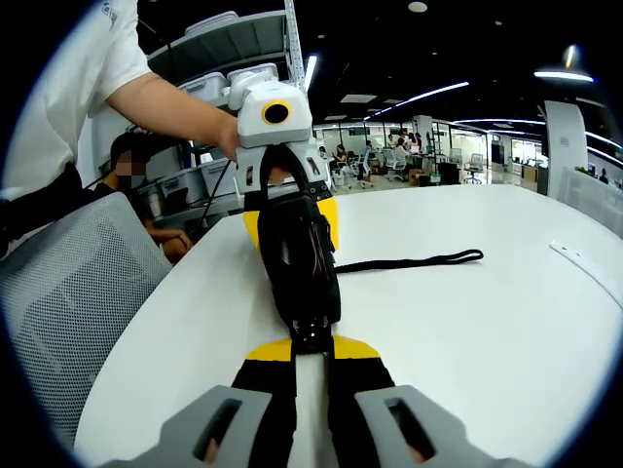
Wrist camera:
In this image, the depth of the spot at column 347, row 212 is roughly 0.39m.
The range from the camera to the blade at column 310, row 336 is 0.11m.
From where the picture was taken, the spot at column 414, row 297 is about 0.15m away.
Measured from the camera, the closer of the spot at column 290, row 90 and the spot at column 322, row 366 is the spot at column 322, row 366.
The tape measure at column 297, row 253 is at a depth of 0.13m.
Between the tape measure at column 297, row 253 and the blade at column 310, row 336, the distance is 0.05m.
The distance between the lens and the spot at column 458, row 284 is 0.15m.
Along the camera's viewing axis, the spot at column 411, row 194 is 0.47m out.
